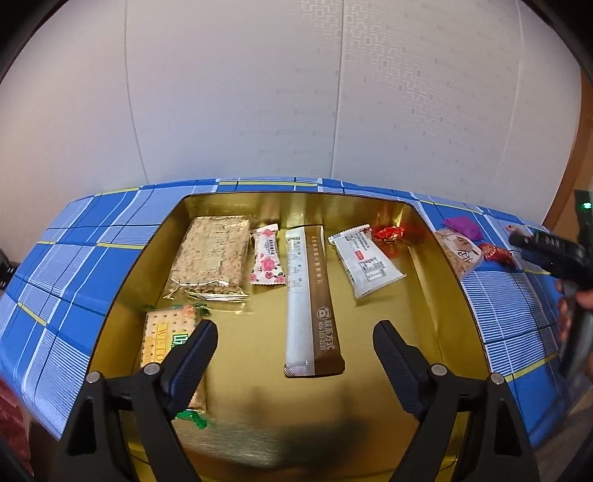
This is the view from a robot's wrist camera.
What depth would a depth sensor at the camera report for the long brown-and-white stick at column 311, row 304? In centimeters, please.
18.7 centimetres
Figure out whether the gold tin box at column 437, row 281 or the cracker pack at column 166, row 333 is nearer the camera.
The cracker pack
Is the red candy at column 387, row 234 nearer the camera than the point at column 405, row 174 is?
Yes
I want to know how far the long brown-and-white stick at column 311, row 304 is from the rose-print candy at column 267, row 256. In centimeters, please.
6.9 centimetres
